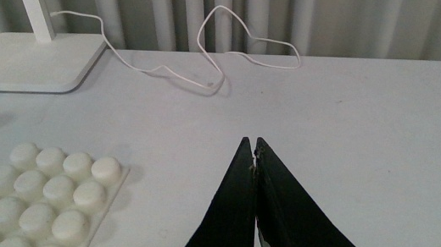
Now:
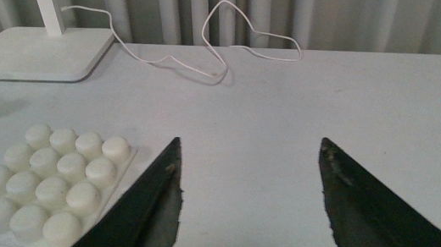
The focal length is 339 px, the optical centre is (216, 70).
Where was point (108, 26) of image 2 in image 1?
[100, 32]
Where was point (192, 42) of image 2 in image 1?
[188, 49]
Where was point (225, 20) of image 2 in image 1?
[221, 25]
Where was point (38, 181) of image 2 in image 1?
[23, 208]
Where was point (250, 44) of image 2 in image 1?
[247, 50]
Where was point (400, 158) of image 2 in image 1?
[405, 177]
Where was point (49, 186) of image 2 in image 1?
[34, 215]
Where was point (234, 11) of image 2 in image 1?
[231, 16]
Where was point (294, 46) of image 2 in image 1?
[293, 53]
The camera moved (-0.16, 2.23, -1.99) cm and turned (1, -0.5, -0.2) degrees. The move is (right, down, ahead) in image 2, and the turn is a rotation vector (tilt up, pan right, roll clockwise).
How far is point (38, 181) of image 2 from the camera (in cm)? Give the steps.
Match in image 1: (23, 208)
Lens distortion: small
Corrected for the turn = (23, 208) rotated by (-1, 0.5, 0.2) degrees = (25, 214)
Shift in y = 214 - 181 = 33 px
Pixels from centre = 214 - 70 = 144 px
Depth = (focal length · move down - pixels from centre · move ahead) / shift = (339 · 2.23 - 144 · (-1.99)) / 33 = (755.97 - (-286.56)) / 33 = 1042.53 / 33 = 31.6 cm
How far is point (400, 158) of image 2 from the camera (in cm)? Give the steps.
Match in image 1: (405, 177)
Lens distortion: small
Corrected for the turn = (405, 177) rotated by (-1, 0.5, 0.2) degrees = (410, 185)
Shift in y = 185 - 158 = 27 px
Pixels from centre = 185 - 70 = 115 px
Depth = (focal length · move down - pixels from centre · move ahead) / shift = (339 · 2.23 - 115 · (-1.99)) / 27 = (755.97 - (-228.85)) / 27 = 984.82 / 27 = 36.5 cm
